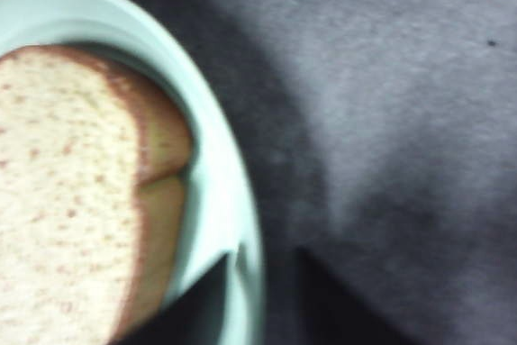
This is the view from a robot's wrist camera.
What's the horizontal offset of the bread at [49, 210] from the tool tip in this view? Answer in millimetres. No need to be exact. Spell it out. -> left: seventy-seven millimetres
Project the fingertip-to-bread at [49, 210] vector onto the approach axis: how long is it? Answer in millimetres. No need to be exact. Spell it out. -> twenty-six millimetres
